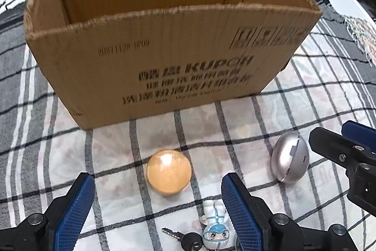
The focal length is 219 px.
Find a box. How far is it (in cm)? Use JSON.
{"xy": [160, 48], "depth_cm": 13.9}
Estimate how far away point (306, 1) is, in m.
0.145
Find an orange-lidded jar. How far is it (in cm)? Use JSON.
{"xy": [169, 171], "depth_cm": 18.6}
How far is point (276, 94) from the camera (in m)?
0.269
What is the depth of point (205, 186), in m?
0.219
